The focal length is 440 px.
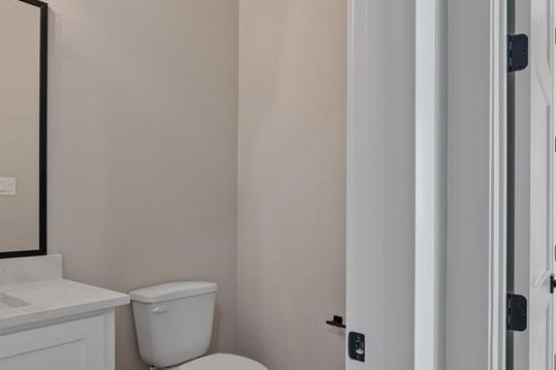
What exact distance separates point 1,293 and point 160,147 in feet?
3.08

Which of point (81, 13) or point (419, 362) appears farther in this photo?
point (81, 13)

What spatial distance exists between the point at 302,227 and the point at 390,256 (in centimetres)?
150

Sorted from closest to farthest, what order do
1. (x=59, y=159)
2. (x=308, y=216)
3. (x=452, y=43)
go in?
(x=452, y=43)
(x=59, y=159)
(x=308, y=216)

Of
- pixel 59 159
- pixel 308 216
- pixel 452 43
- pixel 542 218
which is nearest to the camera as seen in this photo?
pixel 452 43

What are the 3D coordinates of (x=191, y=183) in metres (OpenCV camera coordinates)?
(-0.44, 0.00, 2.31)

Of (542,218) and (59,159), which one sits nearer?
(542,218)

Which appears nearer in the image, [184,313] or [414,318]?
[414,318]

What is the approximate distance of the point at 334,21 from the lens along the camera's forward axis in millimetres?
2151

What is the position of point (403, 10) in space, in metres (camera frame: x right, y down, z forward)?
(0.21, -0.29, 0.75)

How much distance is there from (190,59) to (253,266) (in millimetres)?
1140

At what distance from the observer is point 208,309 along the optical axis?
6.97ft

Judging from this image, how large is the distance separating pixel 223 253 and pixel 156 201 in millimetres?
509

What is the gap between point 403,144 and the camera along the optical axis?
0.73m

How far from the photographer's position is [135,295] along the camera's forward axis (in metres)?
1.94

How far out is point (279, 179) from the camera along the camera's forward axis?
2.35m

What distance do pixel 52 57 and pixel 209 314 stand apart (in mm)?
1294

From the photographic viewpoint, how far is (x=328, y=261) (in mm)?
2110

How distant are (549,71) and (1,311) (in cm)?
185

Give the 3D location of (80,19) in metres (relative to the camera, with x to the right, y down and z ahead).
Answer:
(-0.82, -0.68, 1.94)

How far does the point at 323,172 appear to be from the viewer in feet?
7.07

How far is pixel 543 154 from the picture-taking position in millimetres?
1247

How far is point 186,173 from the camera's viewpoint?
7.51ft
